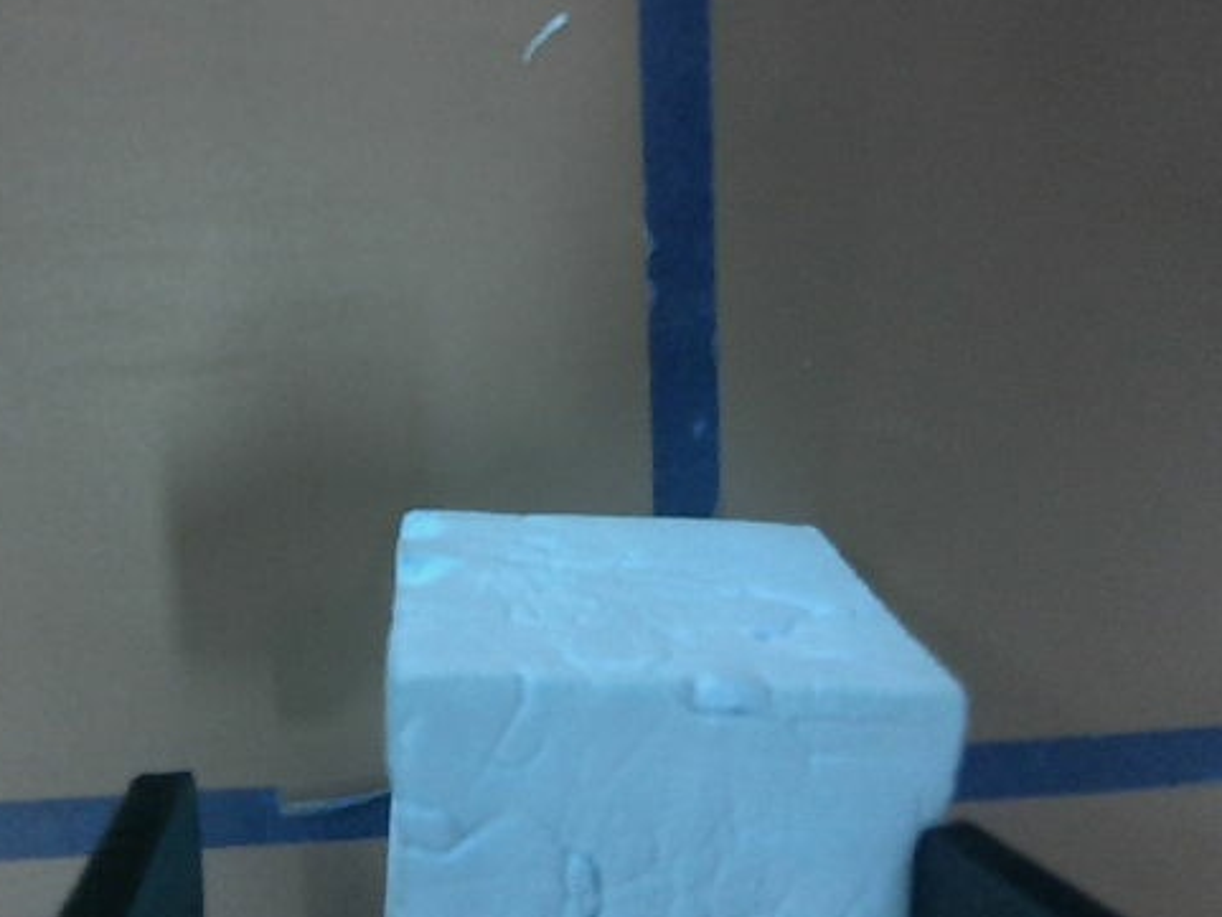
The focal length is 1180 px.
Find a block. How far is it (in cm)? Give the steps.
Position in the image: (669, 748)
Opposite edges: (386, 742), (963, 748)
Size in the image = √((963 - 386)² + (748 - 742)²) = 577 px
Physical size ≈ 6.2 cm
Distance = focal length · physical size / size in the image = 1180 · 6.2 / 577 = 12.7 cm
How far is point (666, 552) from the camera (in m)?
0.16
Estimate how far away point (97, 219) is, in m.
0.17
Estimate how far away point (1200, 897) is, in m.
0.19
